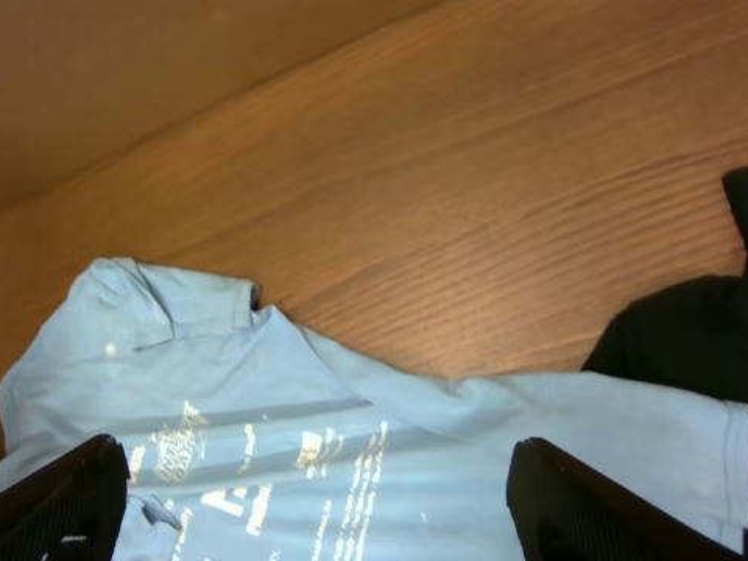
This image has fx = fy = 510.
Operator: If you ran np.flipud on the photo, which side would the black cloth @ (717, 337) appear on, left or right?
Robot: right
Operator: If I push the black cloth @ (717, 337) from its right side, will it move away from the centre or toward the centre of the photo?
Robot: toward the centre
